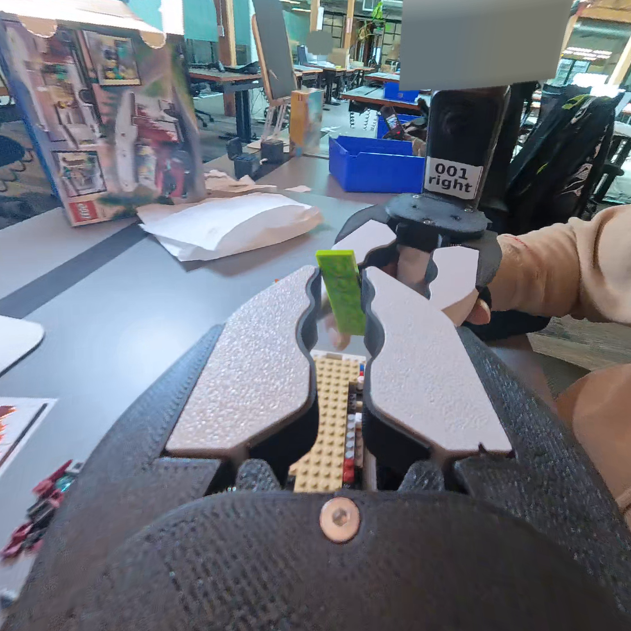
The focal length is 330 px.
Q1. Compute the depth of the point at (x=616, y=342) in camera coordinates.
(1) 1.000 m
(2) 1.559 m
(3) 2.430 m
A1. 2

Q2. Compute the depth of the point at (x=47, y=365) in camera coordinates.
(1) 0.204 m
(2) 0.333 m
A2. 2

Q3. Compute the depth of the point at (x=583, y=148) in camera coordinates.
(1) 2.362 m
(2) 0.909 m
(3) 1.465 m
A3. 2

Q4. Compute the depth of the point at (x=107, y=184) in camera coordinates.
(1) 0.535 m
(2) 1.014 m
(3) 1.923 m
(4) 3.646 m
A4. 1

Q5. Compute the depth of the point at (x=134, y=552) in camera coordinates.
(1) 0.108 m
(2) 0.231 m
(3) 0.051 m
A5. 3

